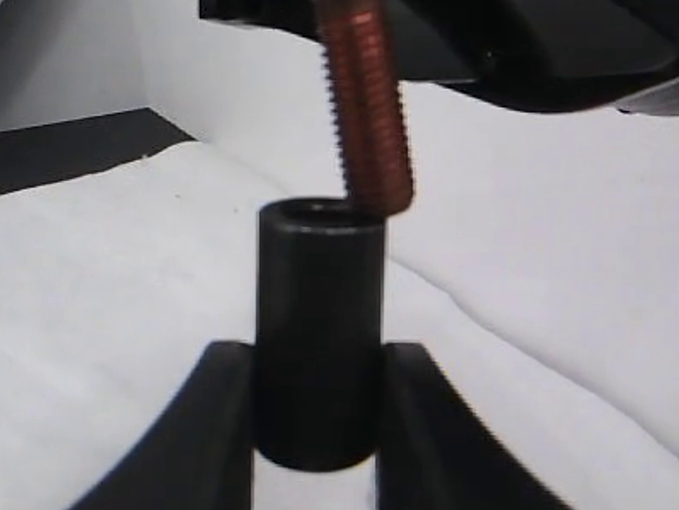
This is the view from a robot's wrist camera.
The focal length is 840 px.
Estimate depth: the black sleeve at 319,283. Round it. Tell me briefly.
Somewhere near 11 centimetres.

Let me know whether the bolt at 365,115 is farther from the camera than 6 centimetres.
yes

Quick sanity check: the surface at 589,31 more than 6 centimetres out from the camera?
yes

